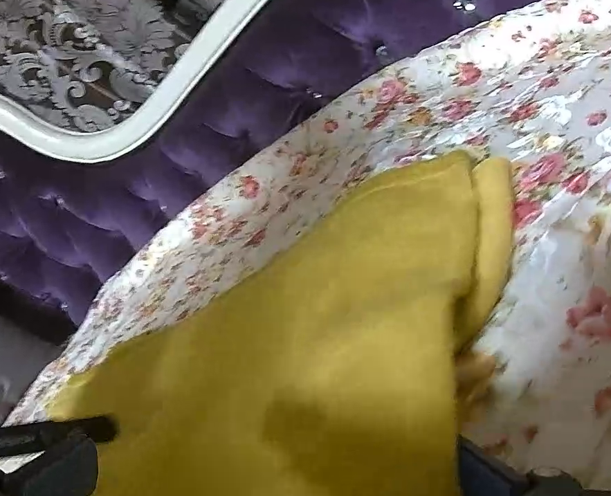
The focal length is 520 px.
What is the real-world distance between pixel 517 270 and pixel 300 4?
0.376 metres

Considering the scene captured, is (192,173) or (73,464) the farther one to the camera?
(192,173)

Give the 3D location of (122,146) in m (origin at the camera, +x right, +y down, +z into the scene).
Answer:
(-0.253, -0.148, 0.683)

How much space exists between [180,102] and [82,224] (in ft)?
0.897

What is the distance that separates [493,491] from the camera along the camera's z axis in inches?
3.68

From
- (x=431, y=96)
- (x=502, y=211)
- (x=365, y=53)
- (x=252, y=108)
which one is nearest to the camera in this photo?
(x=502, y=211)

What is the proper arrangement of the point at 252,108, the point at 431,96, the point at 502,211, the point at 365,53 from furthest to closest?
the point at 252,108, the point at 365,53, the point at 431,96, the point at 502,211

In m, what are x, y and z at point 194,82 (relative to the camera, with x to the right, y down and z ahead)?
(-0.128, -0.199, 0.582)

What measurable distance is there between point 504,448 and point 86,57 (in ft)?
2.305

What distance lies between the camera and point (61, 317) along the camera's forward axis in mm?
819

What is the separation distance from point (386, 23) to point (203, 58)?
0.227 meters

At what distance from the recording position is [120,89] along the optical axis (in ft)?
2.187

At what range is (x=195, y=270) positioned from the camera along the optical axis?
1.598 ft

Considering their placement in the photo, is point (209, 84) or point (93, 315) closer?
point (209, 84)

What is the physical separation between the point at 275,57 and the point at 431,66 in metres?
0.170

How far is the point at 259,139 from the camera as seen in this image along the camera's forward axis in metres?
0.557

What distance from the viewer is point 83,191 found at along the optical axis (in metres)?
0.724

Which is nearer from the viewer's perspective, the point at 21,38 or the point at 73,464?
the point at 73,464

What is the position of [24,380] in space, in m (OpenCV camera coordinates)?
(-0.421, 0.189, 0.672)

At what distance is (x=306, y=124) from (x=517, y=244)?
304 mm

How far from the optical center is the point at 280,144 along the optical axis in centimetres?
49.1

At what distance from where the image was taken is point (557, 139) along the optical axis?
0.801ft

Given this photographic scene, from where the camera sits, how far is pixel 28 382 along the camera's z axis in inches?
26.54
